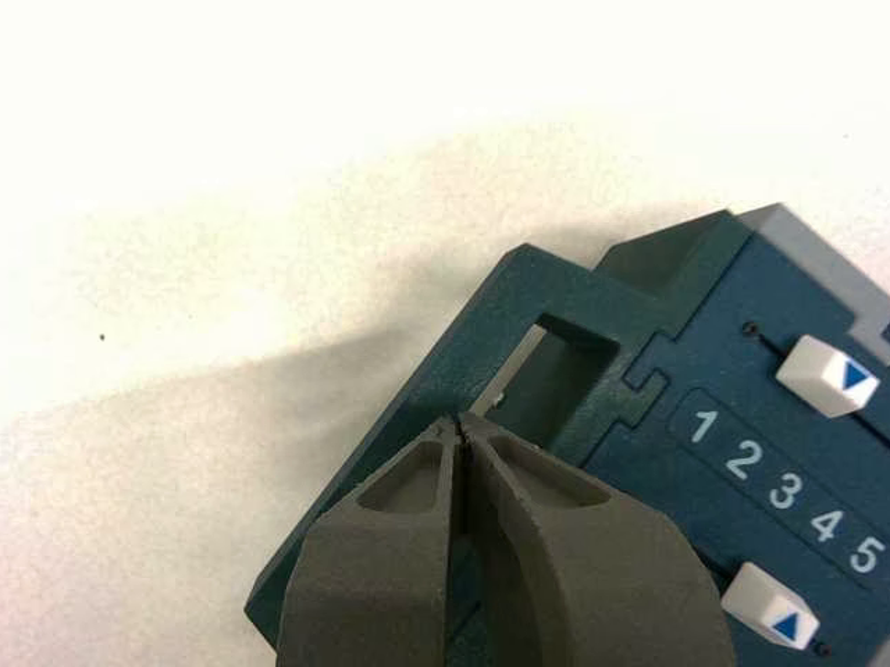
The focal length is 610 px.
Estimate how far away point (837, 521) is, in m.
0.16
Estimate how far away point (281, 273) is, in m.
0.23
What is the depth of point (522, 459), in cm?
11.0
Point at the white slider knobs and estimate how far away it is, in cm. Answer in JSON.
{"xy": [828, 375], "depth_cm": 14.4}
